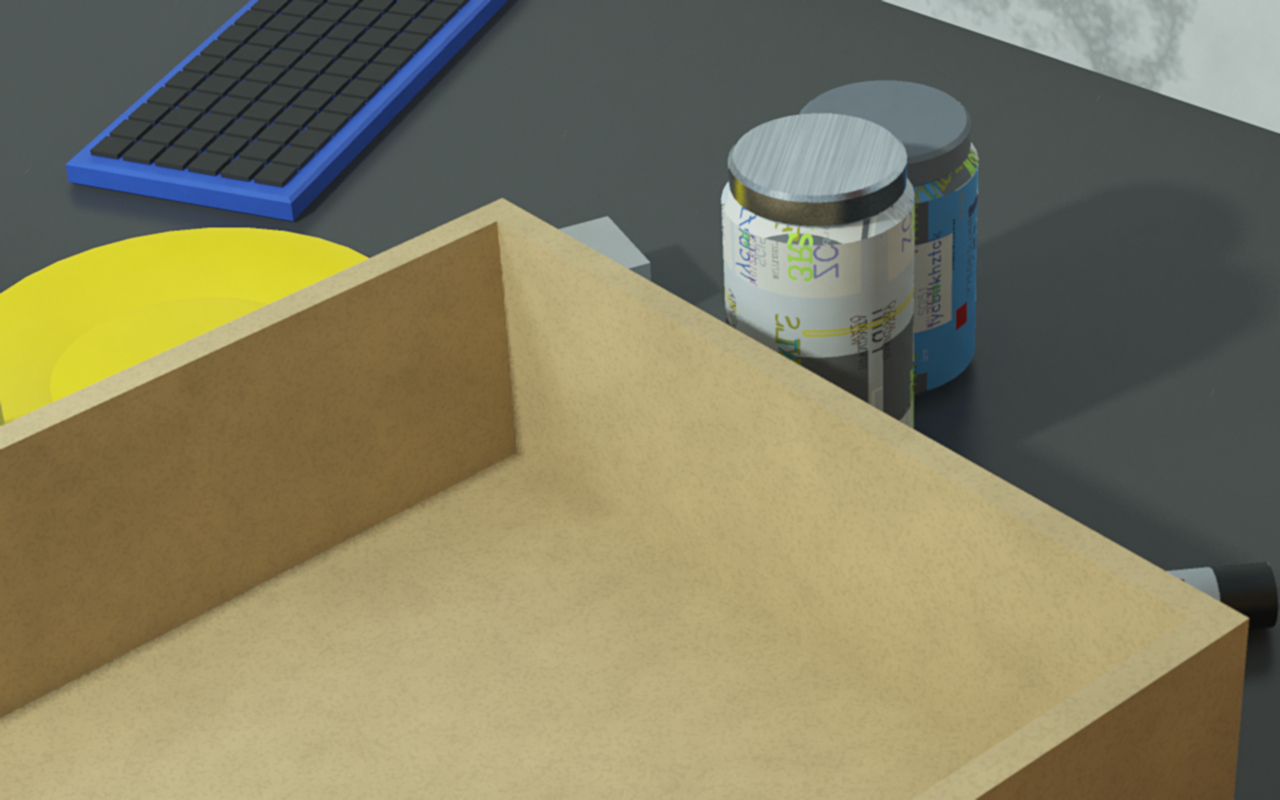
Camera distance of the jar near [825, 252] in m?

approx. 1.2 meters

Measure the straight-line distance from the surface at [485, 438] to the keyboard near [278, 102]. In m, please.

approx. 0.3 meters

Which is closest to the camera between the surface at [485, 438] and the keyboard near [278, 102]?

the surface at [485, 438]

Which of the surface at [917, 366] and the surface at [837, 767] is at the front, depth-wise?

the surface at [837, 767]

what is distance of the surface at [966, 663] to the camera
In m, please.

approx. 1.1 meters

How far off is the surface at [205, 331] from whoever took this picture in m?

approx. 1.4 meters

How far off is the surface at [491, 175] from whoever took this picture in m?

approx. 1.5 meters

